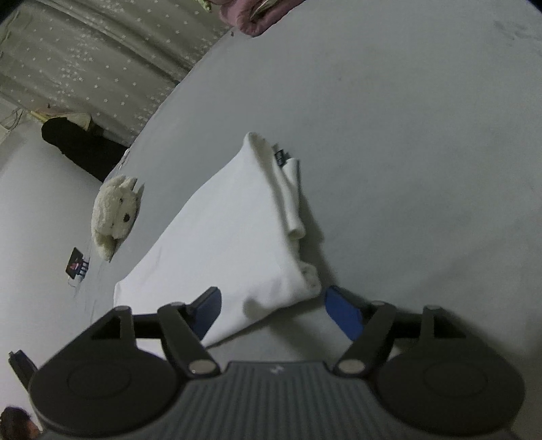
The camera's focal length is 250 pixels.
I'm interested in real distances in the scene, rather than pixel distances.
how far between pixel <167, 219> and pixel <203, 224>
The distance of pixel <167, 219> from pixel <203, 224> is about 17.1 cm.
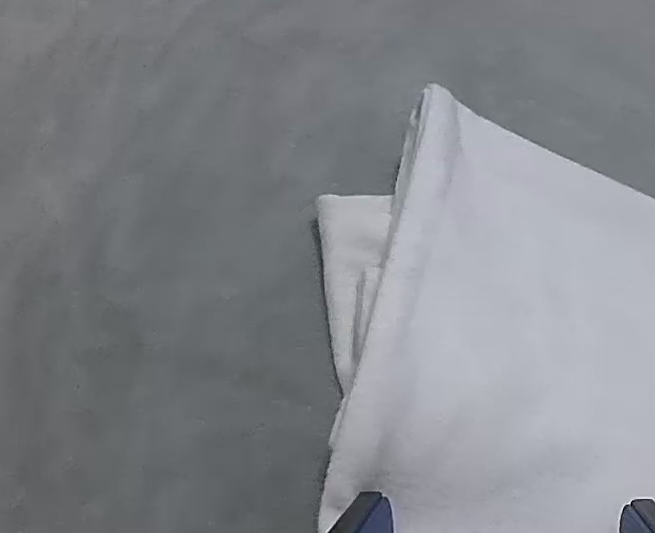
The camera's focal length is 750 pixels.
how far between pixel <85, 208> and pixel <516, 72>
The distance of pixel <85, 208> from pixel <516, 72> is about 19.6 cm.
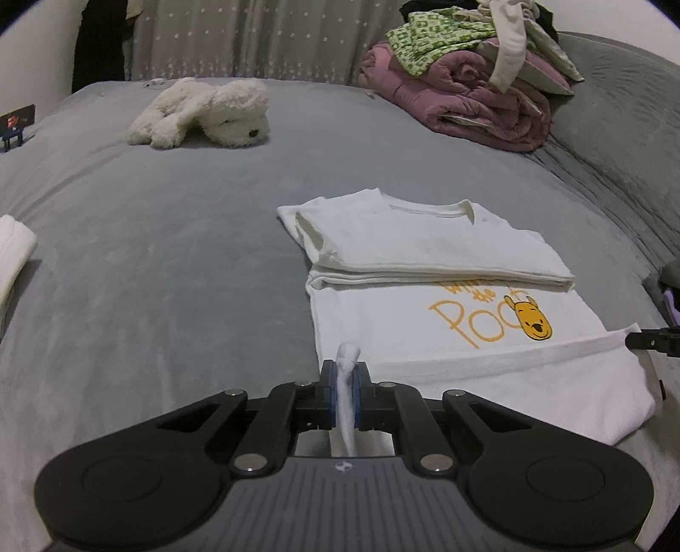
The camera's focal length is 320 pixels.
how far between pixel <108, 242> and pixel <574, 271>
The distance of pixel <108, 242> from pixel <574, 271> is about 60.8 cm.
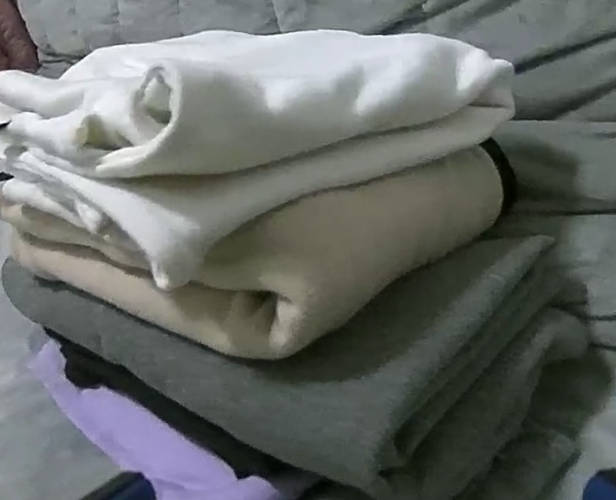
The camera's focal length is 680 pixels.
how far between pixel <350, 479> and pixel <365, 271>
The distance of pixel <350, 479> from pixel <365, 271> is about 6.1 cm.
